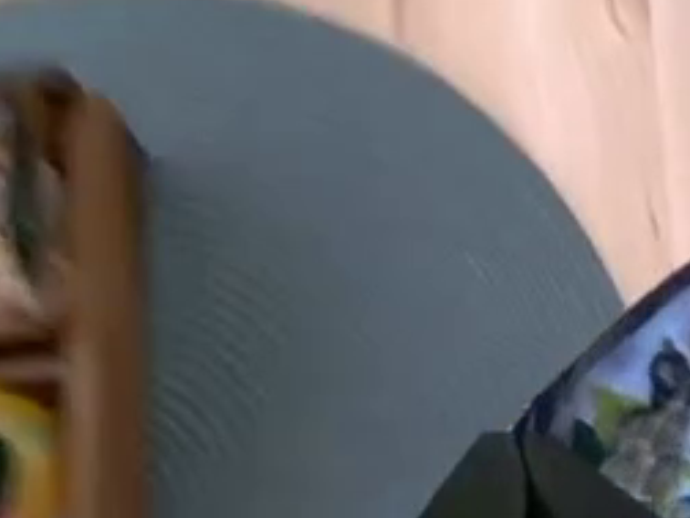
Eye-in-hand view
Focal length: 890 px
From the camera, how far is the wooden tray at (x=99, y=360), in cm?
Roughly 25.1 centimeters.
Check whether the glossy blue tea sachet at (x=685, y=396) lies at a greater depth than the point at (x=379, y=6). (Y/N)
N.
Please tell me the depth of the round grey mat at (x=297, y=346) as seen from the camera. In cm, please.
Roughly 29.3 centimeters.
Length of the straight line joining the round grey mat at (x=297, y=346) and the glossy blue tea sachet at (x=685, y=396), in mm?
Roughly 180 millimeters.
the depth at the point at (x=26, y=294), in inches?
Roughly 10.3 inches.
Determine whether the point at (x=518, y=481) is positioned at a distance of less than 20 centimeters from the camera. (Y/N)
Y.
